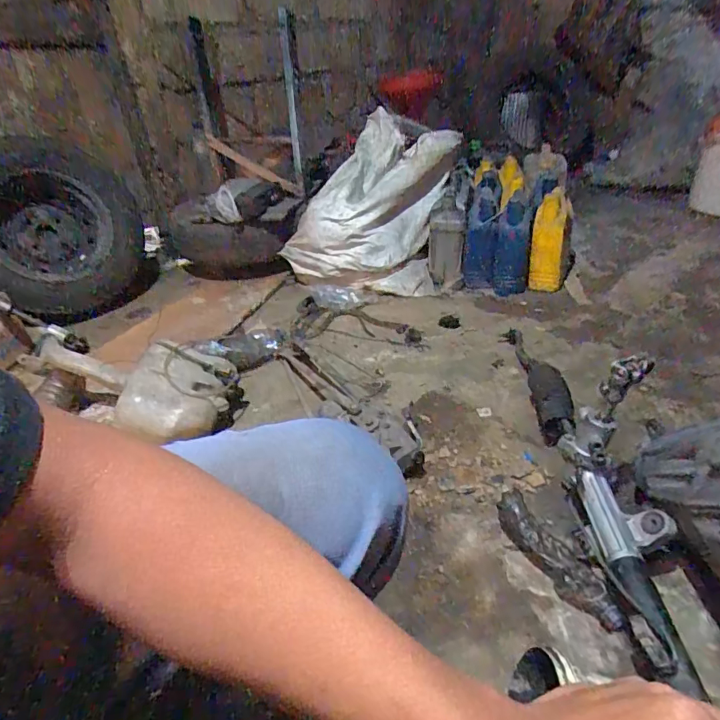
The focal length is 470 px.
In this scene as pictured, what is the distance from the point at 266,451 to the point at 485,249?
4.723 feet

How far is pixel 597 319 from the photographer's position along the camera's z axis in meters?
1.37

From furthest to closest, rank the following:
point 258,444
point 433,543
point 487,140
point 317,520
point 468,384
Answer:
point 487,140 > point 468,384 > point 433,543 > point 258,444 > point 317,520

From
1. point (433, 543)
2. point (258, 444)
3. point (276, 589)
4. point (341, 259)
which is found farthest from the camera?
point (341, 259)

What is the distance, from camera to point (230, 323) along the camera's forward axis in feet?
5.15

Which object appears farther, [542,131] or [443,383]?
[542,131]

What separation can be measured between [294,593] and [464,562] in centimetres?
59.7

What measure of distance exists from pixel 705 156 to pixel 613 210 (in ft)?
1.29

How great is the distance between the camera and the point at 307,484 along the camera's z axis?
11.39 inches

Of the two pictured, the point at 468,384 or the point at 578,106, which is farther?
the point at 578,106

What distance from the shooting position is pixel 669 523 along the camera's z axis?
652mm

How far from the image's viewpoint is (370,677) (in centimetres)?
21.8

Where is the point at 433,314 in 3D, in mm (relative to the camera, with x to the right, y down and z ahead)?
(239, -150, 1538)

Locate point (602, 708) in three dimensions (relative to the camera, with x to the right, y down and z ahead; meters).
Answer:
(0.114, 0.163, 0.220)

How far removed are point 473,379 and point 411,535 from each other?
1.540 ft

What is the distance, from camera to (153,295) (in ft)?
5.04

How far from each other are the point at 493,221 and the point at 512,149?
0.41 m

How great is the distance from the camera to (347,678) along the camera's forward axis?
216 mm

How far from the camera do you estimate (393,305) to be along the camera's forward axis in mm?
1521

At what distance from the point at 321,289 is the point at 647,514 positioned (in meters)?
1.03

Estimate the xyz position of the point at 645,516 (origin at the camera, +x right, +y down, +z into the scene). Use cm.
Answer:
(41.2, 22.6, 67.9)

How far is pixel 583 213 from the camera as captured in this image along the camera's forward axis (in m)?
2.27

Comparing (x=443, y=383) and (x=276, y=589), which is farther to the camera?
(x=443, y=383)
